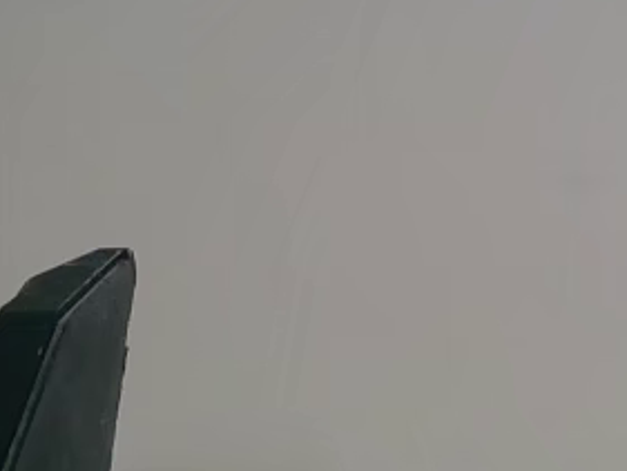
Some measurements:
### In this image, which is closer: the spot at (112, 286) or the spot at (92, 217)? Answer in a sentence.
Of the spot at (112, 286) and the spot at (92, 217), the shallower in depth is the spot at (112, 286).

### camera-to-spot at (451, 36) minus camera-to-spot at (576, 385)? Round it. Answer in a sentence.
Relative to the spot at (576, 385), the spot at (451, 36) is further back by 15 centimetres.

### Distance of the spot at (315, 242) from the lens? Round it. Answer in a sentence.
The distance between the camera and the spot at (315, 242) comes out to 28 centimetres.

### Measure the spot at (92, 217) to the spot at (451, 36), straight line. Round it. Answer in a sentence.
The spot at (92, 217) and the spot at (451, 36) sit about 20 centimetres from each other.

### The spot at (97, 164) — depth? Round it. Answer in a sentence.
The depth of the spot at (97, 164) is 30 centimetres.

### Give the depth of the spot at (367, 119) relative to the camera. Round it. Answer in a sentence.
The spot at (367, 119) appears at a camera distance of 33 centimetres.

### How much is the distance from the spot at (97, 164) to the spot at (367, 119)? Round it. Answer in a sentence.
From the spot at (97, 164) to the spot at (367, 119) it is 10 centimetres.

